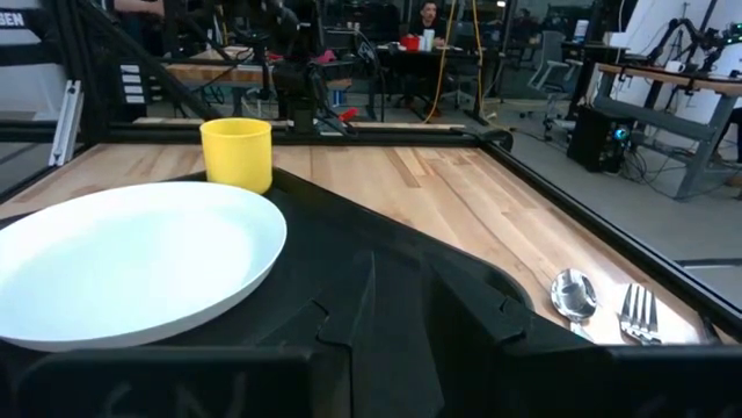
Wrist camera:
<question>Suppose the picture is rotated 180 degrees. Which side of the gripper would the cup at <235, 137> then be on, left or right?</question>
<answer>right</answer>
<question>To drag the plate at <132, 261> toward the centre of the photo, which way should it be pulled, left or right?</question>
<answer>right</answer>
